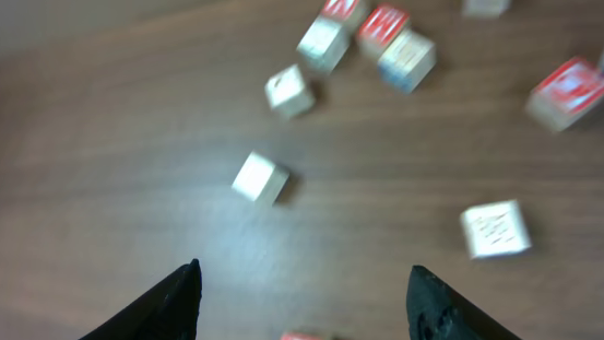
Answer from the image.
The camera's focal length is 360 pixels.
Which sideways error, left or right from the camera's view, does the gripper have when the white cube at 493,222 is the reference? left
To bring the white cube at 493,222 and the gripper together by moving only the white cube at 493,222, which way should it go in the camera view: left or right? left
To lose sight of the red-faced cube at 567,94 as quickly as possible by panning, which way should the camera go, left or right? left
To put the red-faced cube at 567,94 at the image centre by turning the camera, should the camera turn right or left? right
